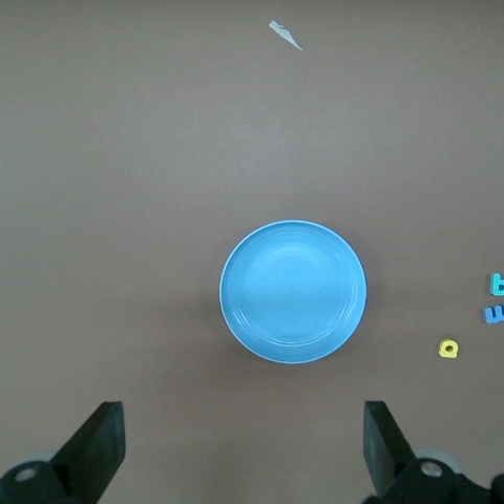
How much lateral travel brings the tool tip in line with the blue plate seen at (292, 289), in cm? right: 3.9
With 100 centimetres more along my pointing direction, would I still be short of the blue plate seen at (292, 289)? Reply YES or NO. NO
